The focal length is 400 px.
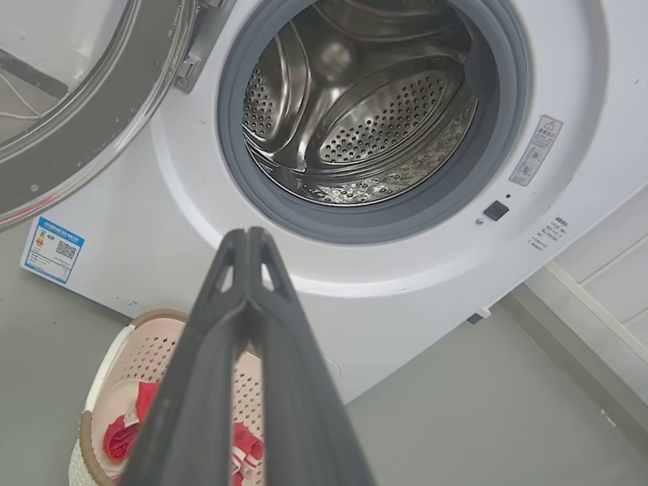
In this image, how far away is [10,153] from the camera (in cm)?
25.8

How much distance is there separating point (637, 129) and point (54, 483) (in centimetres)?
77.8

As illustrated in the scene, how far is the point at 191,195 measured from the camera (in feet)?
1.644

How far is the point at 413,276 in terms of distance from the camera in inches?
23.28

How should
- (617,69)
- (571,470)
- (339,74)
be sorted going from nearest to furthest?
(617,69) < (339,74) < (571,470)

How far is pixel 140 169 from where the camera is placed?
455 millimetres

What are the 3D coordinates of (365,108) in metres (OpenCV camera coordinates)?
(0.084, -0.279, 0.824)

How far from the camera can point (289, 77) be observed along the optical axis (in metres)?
0.777

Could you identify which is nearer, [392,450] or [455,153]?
[455,153]

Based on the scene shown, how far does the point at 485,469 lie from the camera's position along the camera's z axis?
3.196 ft

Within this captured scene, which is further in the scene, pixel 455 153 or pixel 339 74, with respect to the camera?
pixel 339 74

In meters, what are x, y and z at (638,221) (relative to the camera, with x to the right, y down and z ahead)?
(1.208, -0.087, 1.701)

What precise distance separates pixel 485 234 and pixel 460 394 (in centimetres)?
71.0

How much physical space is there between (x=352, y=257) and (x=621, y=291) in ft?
5.749

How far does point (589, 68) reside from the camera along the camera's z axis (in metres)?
0.434

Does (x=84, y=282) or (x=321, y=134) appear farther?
(x=321, y=134)

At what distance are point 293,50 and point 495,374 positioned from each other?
3.675 ft

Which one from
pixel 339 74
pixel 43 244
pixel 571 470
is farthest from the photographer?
pixel 571 470

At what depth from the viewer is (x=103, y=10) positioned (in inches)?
9.13

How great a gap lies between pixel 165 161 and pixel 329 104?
1.522ft

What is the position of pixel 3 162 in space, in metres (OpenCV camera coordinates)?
(-0.242, -0.060, 0.257)

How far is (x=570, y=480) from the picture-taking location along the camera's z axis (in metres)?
1.155

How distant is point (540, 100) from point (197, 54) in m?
0.376
